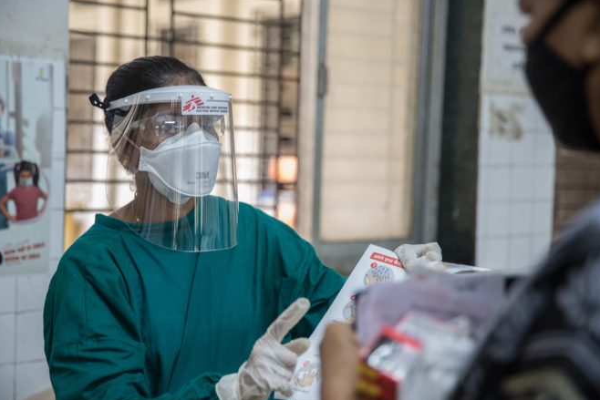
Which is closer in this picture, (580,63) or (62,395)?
(580,63)

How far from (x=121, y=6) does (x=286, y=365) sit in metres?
1.99

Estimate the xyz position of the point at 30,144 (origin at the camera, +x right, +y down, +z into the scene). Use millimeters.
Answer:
(-927, -191, 2473)

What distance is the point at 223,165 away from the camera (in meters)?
1.92

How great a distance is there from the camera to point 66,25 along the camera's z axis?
2.53m

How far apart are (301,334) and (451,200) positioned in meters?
2.02

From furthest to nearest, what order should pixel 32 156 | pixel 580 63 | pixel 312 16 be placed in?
pixel 312 16 > pixel 32 156 > pixel 580 63

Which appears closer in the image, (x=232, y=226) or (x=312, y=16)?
(x=232, y=226)

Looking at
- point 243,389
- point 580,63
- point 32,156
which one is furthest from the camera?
point 32,156

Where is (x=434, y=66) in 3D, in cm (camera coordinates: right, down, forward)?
(68, -67, 363)

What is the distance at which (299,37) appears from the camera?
10.8 ft

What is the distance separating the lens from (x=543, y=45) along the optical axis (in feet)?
2.48

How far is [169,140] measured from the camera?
170 centimetres

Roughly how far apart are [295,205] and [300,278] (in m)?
1.60

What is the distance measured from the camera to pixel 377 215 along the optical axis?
11.8 feet

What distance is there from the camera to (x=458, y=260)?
3650mm

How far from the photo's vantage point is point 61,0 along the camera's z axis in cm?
251

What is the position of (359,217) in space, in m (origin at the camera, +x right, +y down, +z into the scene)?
(0.29, 0.08, 3.53)

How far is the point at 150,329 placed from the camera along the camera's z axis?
157 centimetres

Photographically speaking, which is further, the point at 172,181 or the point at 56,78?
the point at 56,78

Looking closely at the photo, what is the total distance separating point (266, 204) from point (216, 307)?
1.80 meters

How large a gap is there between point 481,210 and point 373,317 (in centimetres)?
287

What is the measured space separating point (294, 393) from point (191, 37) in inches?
164
